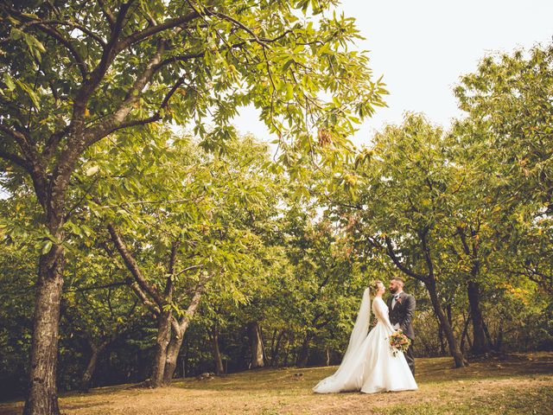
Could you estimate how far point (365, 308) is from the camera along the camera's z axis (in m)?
9.54

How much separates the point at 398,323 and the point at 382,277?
38.1 ft

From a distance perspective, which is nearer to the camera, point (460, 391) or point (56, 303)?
point (56, 303)

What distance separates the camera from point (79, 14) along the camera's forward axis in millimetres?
7129

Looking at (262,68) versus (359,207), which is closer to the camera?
(262,68)

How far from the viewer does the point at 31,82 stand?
6602 mm

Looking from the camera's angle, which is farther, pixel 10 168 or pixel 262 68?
pixel 10 168

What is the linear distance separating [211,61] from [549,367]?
52.1 ft

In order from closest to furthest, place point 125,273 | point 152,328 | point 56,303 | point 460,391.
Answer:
point 56,303, point 460,391, point 125,273, point 152,328

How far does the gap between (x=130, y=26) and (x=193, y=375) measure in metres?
38.5

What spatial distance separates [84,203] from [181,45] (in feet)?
12.2

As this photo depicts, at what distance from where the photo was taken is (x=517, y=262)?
1543 cm

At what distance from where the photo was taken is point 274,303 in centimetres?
2659

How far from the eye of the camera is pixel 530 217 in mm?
9234

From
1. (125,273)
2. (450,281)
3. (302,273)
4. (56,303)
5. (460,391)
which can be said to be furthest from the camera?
(302,273)

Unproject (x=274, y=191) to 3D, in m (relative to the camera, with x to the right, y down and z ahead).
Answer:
(-0.12, -0.87, 19.30)

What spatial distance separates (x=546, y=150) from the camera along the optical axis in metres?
8.55

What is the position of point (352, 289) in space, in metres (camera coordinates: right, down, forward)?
(6.00, 6.41, 27.89)

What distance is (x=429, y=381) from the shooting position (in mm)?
11844

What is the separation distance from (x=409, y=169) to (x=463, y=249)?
280 inches

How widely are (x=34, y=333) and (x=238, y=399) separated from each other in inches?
235

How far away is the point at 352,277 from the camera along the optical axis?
21828 millimetres

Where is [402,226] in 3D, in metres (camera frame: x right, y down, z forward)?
(4.98, 0.74, 14.06)
